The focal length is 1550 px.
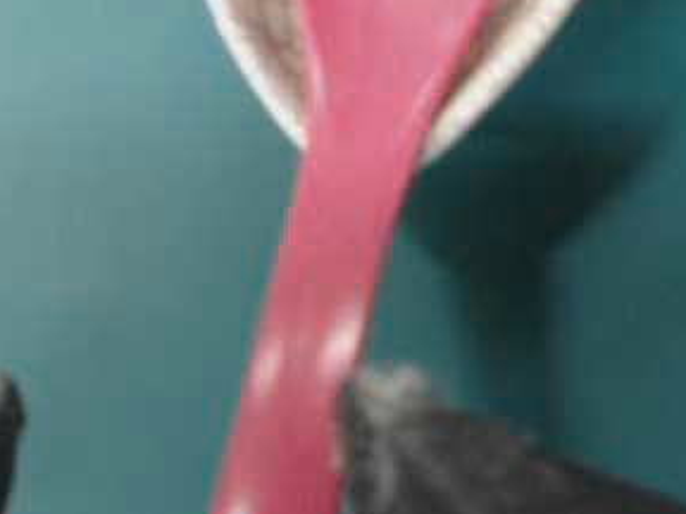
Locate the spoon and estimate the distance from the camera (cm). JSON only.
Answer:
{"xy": [358, 179], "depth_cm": 20.1}

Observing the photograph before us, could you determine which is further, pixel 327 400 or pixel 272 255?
pixel 272 255

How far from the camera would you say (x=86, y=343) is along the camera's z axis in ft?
0.767

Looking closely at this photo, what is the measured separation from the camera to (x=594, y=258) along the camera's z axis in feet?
0.737

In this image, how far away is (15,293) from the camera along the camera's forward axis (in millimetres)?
238

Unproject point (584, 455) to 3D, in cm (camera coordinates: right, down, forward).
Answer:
(3.3, 2.8, 21.8)

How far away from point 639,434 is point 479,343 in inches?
1.00

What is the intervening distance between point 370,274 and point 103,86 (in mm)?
71

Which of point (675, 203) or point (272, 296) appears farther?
point (675, 203)

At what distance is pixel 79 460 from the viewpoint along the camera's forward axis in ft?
0.753

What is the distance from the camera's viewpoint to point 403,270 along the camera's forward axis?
229mm

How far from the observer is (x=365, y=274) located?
7.63 inches

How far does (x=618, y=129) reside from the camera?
0.229 m

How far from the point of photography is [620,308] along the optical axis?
0.729 ft

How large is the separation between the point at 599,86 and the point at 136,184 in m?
0.070

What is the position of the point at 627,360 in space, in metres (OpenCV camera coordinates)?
(0.039, 0.015, 0.220)

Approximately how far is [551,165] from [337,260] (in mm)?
48
